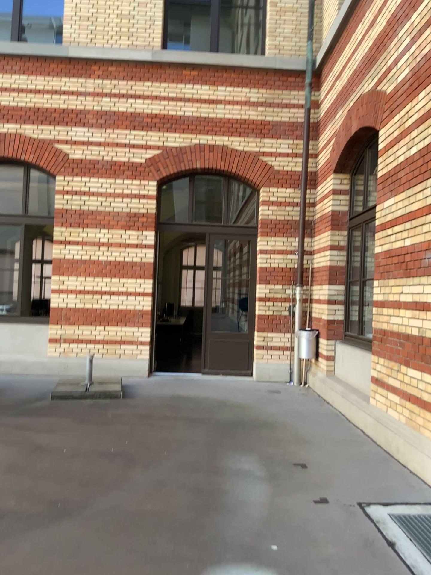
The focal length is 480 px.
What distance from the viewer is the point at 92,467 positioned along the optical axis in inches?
146

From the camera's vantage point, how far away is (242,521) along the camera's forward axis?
9.54ft

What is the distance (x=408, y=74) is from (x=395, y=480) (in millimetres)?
3454

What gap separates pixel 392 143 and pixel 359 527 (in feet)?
11.0

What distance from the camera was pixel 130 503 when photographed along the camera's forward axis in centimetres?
312

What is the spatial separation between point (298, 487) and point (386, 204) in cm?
277

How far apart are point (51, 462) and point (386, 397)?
9.95ft

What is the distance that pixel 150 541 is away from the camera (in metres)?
2.65

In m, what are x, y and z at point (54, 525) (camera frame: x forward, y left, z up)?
(2.79, 0.95, -1.40)

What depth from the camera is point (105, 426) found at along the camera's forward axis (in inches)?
187

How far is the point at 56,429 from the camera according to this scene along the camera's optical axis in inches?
181

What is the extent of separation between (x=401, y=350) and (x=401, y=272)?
0.71m

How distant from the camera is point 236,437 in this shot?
4539mm

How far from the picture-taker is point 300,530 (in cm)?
280

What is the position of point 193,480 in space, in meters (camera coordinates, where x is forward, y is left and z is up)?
(3.50, 0.17, -1.43)

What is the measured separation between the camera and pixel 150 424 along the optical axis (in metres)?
4.88

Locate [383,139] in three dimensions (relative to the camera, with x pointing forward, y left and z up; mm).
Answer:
(4660, -1637, 1432)
